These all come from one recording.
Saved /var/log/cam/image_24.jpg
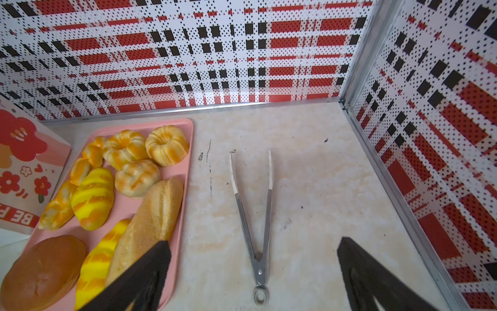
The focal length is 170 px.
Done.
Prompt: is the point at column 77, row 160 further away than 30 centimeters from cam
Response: yep

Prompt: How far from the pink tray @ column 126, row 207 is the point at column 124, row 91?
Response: about 34 centimeters

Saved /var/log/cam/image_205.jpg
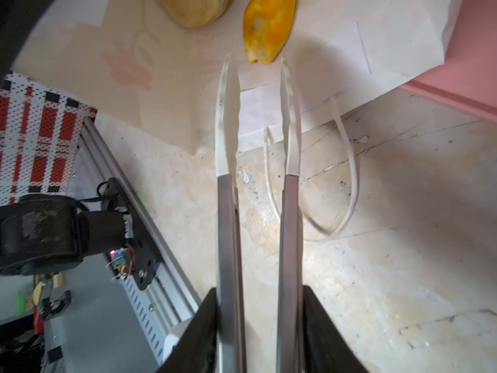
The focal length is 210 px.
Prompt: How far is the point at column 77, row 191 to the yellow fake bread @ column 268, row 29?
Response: about 57 centimeters

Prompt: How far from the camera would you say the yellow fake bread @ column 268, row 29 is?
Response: about 18 centimeters

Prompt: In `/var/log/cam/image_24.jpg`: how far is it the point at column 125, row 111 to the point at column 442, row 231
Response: about 82 centimeters

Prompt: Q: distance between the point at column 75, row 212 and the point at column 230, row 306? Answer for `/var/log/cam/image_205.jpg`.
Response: about 32 centimeters

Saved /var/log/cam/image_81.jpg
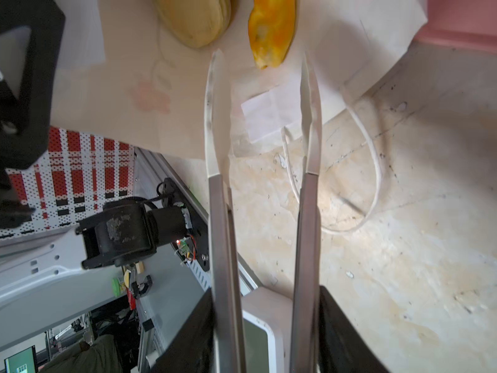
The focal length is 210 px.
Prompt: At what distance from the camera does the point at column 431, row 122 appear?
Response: about 13 centimeters

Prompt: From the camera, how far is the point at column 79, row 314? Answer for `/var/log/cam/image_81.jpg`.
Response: about 85 centimeters

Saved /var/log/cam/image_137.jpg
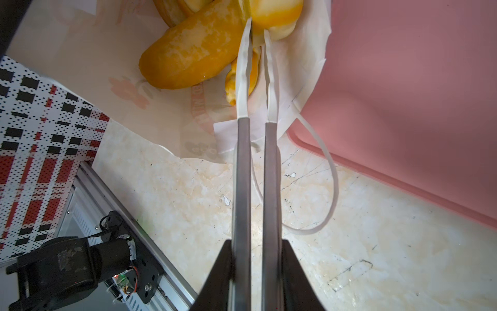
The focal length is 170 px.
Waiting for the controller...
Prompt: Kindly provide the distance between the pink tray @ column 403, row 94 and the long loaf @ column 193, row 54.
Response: about 23 centimeters

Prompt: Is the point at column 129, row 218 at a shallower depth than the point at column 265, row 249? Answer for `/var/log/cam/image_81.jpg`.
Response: nope

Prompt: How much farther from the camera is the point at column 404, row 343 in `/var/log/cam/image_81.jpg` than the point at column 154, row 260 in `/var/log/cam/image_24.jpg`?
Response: 8 centimeters

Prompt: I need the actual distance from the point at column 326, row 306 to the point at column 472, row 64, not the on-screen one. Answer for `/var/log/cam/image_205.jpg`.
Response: about 19 centimeters

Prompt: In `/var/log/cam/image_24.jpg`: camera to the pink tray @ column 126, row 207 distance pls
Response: about 34 centimeters

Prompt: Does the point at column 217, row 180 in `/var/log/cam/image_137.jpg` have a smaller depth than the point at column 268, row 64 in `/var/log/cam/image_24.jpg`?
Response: yep

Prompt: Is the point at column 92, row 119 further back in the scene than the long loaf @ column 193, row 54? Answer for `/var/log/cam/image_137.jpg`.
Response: yep

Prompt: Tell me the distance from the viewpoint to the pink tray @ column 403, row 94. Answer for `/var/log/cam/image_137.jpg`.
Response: about 20 centimeters

